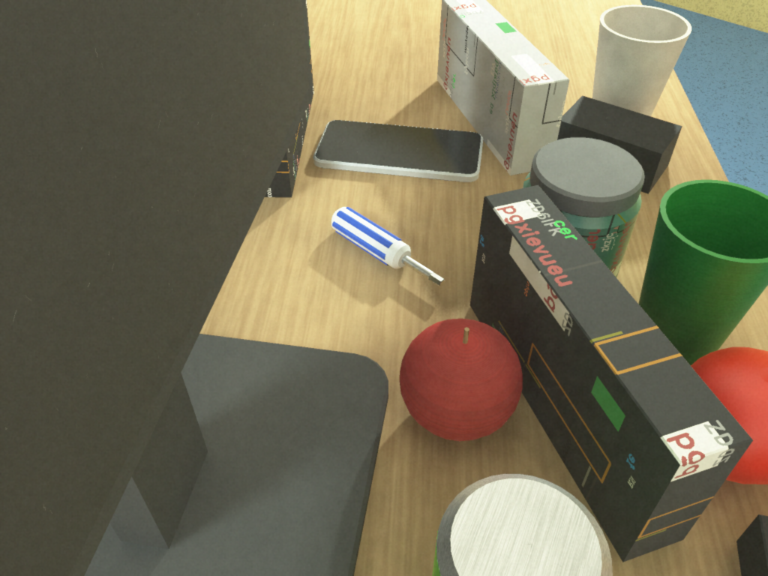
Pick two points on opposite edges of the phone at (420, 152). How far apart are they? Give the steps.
Actual size ≈ 14.0 cm
Endpoints: (318, 142), (480, 158)
Apparent size = √((480 − 318)² + (158 − 142)²) = 163 px
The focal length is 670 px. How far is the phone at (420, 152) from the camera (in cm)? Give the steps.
Distance = focal length × actual size ÷ apparent size = 670 × 14.0 ÷ 163 = 57.5 cm
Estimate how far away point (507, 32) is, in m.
0.574
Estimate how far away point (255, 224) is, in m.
0.520
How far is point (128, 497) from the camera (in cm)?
29.5
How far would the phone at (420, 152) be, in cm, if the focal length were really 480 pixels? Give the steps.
Distance = focal length × actual size ÷ apparent size = 480 × 14.0 ÷ 163 = 41.2 cm
